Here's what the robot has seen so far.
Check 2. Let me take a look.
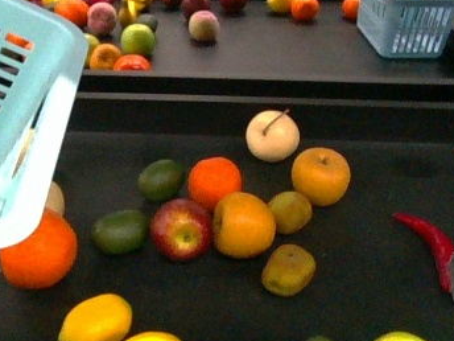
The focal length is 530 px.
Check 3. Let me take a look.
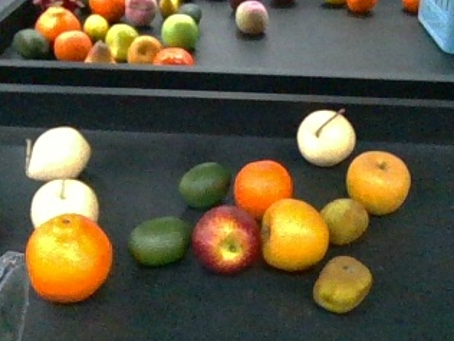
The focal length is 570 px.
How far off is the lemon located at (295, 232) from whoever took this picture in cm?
About 68.4 cm from the camera.
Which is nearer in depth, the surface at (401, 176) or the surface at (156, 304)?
Pretty sure it's the surface at (156, 304).
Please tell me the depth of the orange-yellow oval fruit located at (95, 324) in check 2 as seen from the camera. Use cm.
56.3 cm.
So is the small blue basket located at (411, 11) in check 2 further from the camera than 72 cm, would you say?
Yep.
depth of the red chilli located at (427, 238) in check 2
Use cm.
About 76.7 cm from the camera.
